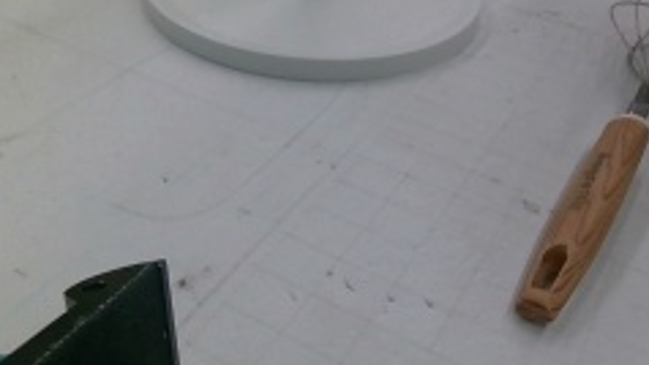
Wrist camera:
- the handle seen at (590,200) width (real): 2.3cm
